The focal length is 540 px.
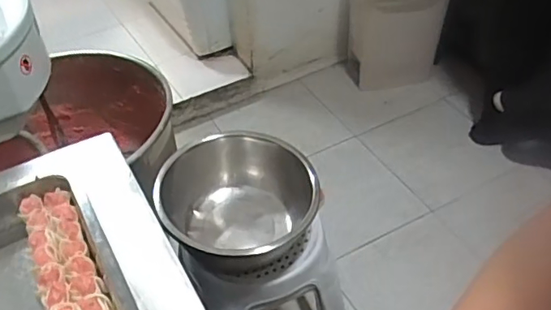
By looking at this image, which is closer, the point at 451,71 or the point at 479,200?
the point at 479,200

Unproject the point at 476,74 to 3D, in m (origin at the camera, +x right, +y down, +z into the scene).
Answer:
(0.747, -0.300, 2.035)

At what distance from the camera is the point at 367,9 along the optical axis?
1.82 m

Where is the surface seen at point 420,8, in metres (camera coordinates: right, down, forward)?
(0.498, -0.503, 1.873)

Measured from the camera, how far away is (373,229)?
1626 millimetres

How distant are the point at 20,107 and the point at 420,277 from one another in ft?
3.73

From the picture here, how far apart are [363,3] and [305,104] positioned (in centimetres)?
44.5

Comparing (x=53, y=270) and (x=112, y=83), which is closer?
(x=53, y=270)

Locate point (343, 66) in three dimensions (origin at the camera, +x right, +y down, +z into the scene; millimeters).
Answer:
(286, -371, 2279)

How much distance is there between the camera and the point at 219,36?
209.9cm

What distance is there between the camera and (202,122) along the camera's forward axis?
2.10 meters

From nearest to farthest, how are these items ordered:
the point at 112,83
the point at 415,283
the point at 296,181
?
the point at 296,181
the point at 112,83
the point at 415,283

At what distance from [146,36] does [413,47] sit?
1.18 meters

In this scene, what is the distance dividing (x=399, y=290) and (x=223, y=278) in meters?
0.70

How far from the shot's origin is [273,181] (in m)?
1.10

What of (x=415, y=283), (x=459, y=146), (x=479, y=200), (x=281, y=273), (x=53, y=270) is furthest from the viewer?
(x=459, y=146)

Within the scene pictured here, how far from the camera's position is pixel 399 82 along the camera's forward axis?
2.09 metres

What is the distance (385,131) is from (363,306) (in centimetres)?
73.9

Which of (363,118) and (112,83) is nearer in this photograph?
(112,83)

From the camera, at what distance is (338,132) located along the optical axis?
6.479 feet

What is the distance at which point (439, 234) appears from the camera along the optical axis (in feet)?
5.37

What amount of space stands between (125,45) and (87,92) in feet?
3.86

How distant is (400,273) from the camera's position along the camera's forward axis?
1.54 meters
